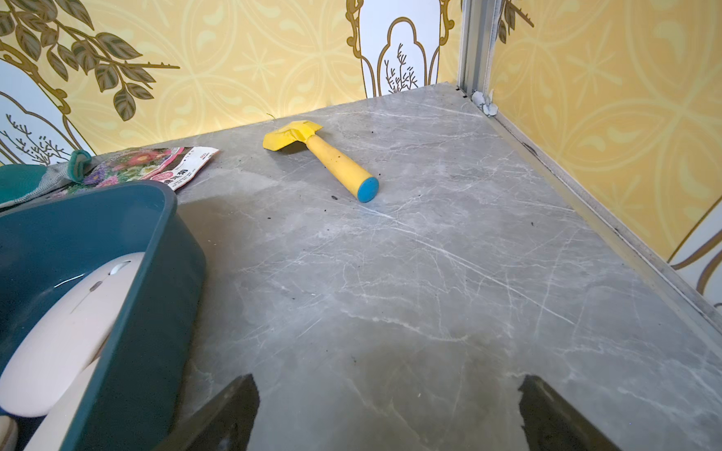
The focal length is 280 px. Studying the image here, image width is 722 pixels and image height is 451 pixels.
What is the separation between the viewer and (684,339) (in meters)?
0.149

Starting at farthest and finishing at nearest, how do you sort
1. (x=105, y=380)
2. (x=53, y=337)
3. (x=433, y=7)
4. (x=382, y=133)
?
1. (x=433, y=7)
2. (x=382, y=133)
3. (x=53, y=337)
4. (x=105, y=380)

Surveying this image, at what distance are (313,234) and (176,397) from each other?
137 millimetres

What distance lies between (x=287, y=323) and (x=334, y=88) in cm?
37.2

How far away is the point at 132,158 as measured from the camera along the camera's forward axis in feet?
1.308

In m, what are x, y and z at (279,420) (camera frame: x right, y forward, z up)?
(-0.045, 0.155, -0.101)

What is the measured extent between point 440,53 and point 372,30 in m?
0.118

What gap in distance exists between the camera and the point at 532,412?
0.266ft

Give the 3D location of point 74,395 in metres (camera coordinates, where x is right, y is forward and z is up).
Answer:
(-0.159, 0.162, -0.089)

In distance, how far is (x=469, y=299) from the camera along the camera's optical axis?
0.186 m

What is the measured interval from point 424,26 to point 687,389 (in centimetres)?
47.2

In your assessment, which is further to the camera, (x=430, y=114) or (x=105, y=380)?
(x=430, y=114)

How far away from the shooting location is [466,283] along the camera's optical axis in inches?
7.68

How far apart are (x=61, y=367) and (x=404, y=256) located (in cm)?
22.7

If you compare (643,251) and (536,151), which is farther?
(536,151)

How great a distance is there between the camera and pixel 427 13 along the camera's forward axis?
416 millimetres

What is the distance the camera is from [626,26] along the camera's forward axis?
23.0 cm

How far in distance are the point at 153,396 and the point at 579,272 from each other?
272 mm

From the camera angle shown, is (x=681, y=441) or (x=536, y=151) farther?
(x=536, y=151)

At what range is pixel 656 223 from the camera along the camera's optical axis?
0.234 meters

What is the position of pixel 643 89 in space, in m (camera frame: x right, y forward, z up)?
(0.244, 0.225, 0.109)

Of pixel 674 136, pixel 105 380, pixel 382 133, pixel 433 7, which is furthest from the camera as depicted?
pixel 433 7

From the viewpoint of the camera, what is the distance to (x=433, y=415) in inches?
5.68
